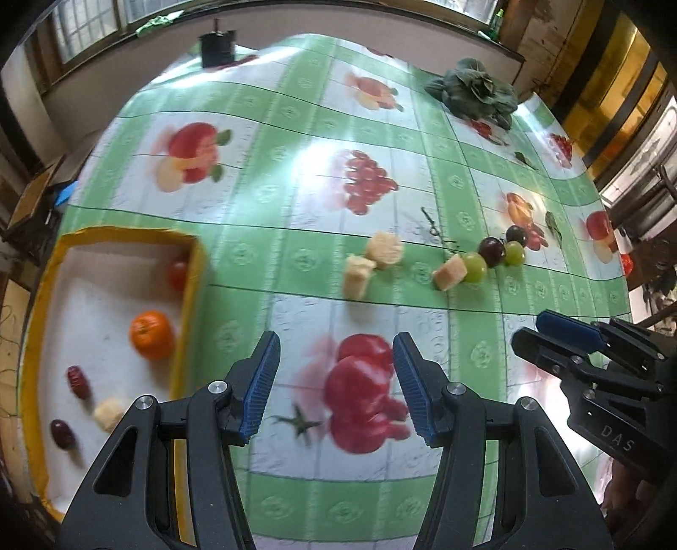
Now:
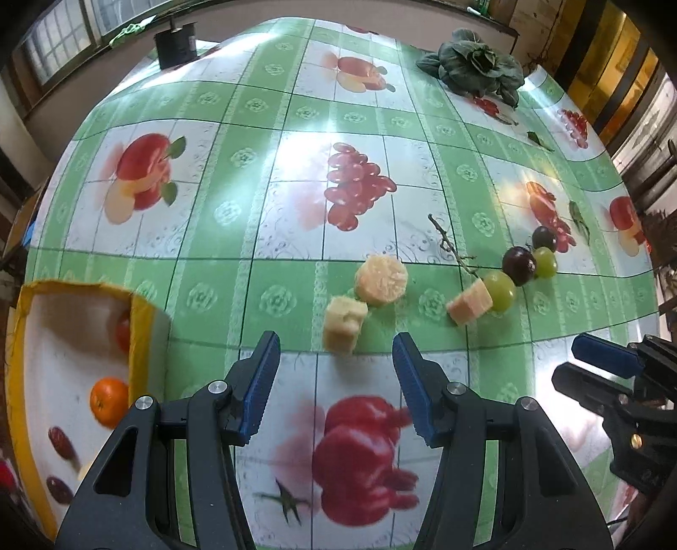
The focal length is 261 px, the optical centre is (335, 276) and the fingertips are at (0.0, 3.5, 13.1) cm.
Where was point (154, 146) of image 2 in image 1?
[203, 133]
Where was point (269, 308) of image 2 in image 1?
[298, 264]
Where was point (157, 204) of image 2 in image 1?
[205, 180]
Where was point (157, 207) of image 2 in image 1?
[204, 183]
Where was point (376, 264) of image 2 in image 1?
[381, 237]
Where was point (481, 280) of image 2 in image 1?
[459, 255]
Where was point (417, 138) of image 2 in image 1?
[418, 152]
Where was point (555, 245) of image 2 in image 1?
[525, 242]
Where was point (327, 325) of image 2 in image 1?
[342, 279]
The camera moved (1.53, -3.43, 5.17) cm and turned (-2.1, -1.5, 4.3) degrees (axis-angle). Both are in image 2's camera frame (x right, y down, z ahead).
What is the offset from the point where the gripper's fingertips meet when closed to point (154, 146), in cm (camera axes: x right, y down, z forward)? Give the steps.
Match in image 1: (203, 133)
Lens distortion: too large to triangulate
Depth by eye ~ 17.3 cm
Right of the camera ~ -16.5 cm
Down from the camera ~ -11.8 cm
Offset = (right, down, depth) - fingertips = (-16.5, -11.8, 17.3) - (0.0, 3.5, 13.1) = (-16.5, -15.3, 4.2) cm
Between the fingers? no
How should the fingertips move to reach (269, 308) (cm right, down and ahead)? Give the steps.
Match in image 1: (298, 264)
Lens distortion: small
Without the rotation = (298, 264) rotated by (2.1, 1.5, -4.3) degrees = (304, 257)
Shift in y = 257 - 308 = -51 px
Pixels from centre = 257 - 276 = -19 px
Depth = (focal length * move down - pixels from centre * move ahead) / shift = (261 * (-3.43) - (-19) * 5.17) / (-51) = (-895.23 - (-98.23)) / (-51) = -797 / (-51) = 15.6 cm
Right of the camera ~ -4.1 cm
Down from the camera ~ 2.0 cm
Offset = (right, down, depth) - fingertips = (-4.1, 2.0, 15.6) - (0.0, 3.5, 13.1) = (-4.1, -1.5, 2.5) cm
Between the fingers? no
